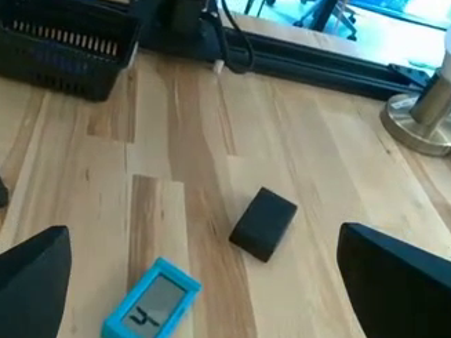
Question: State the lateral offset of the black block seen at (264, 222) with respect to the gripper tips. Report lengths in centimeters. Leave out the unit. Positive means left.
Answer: -6.1

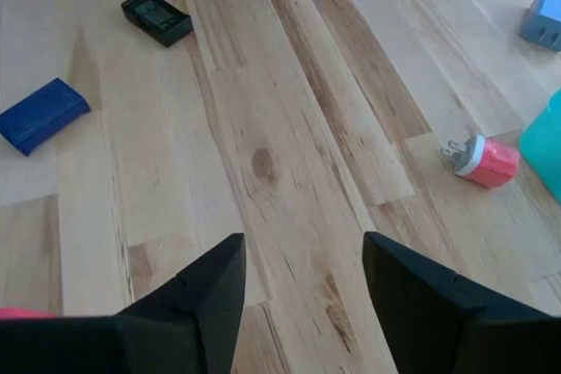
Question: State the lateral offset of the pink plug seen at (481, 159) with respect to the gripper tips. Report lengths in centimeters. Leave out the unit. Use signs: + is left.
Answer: -14.1

